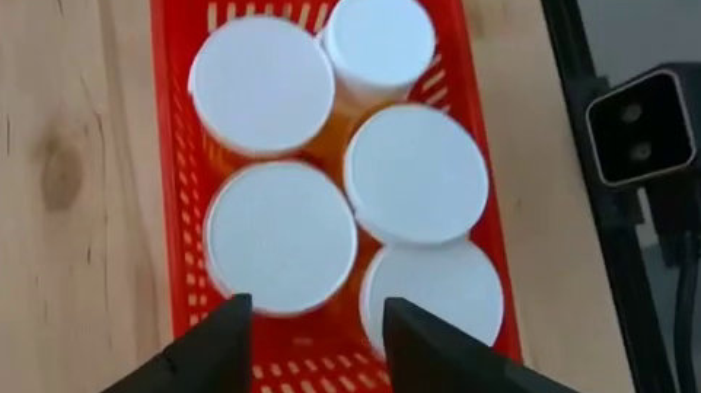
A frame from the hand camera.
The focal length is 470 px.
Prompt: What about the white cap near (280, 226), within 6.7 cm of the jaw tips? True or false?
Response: true

